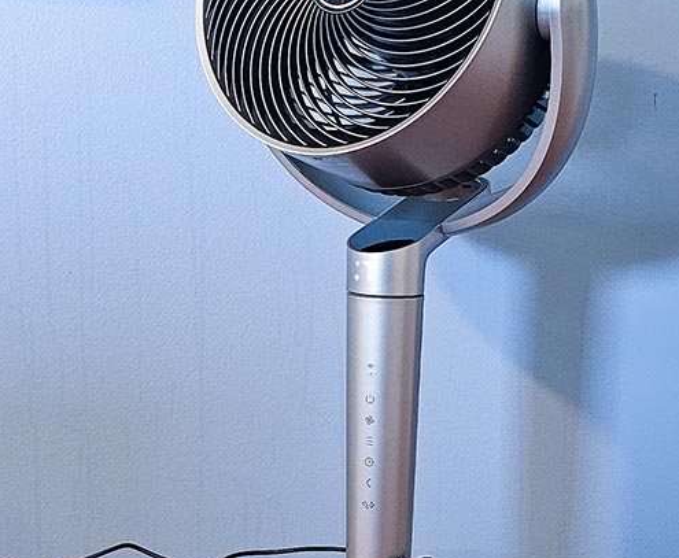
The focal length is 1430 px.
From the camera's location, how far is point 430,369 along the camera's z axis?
5.47 feet

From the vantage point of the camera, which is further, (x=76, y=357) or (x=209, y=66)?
(x=76, y=357)

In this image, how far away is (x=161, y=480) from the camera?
5.42 feet

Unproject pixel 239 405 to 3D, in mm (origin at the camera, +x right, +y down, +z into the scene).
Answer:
(-116, 146, 1650)

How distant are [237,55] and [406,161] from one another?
18 centimetres

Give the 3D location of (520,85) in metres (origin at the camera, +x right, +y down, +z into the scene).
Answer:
(0.15, -0.16, 1.21)

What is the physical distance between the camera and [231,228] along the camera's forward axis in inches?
64.2

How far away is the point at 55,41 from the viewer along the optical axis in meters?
1.59

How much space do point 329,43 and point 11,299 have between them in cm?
58

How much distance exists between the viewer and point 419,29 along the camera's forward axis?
3.87 ft

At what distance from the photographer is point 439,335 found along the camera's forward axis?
1.66 m

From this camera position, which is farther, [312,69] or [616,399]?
[616,399]

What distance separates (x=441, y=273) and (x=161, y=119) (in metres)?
0.36

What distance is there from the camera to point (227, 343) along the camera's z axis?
1.64 m

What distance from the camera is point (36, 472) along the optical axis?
64.5 inches

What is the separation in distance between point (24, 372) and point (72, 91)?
0.32m

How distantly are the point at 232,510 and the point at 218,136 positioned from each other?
431mm

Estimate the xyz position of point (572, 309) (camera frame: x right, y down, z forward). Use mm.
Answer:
(272, 36, 1667)

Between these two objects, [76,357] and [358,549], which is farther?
[76,357]

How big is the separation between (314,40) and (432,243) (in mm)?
217

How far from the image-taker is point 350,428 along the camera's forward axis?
1.33 meters
